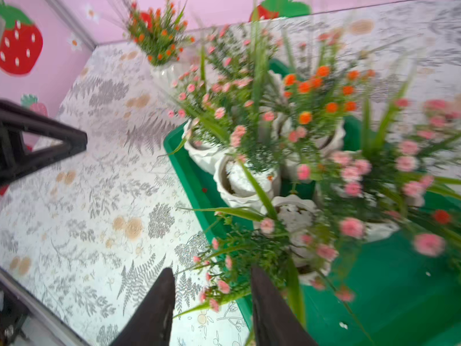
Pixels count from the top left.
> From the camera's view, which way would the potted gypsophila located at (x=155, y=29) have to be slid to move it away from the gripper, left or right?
Left
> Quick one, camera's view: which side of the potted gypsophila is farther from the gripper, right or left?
Left
